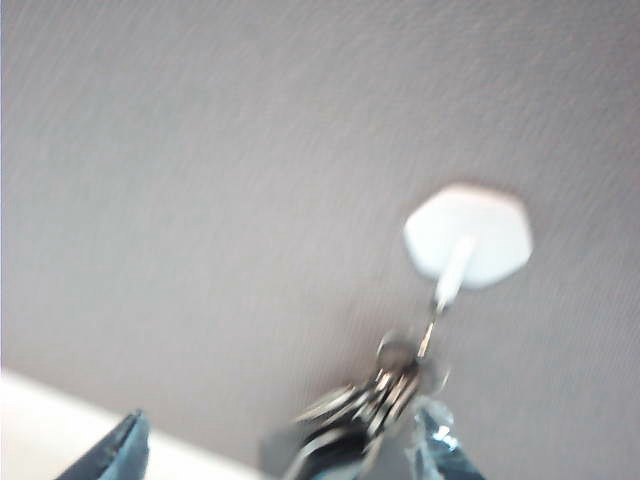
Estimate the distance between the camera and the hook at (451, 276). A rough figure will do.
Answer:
The camera is 126mm from the hook at (451, 276).
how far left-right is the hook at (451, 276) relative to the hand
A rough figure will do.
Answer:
43mm right, more or less.
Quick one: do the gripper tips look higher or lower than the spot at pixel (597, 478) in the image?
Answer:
In the image, the gripper tips appear higher than the spot at pixel (597, 478).
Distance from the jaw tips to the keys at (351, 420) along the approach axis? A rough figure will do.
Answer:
About 49mm, forward only.
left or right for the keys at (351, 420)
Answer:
Right, judging by the image.
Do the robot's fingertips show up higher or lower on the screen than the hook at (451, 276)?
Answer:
The robot's fingertips are lower in the camera image.
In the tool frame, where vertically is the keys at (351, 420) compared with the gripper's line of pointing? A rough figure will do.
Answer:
67mm down in the wrist view.
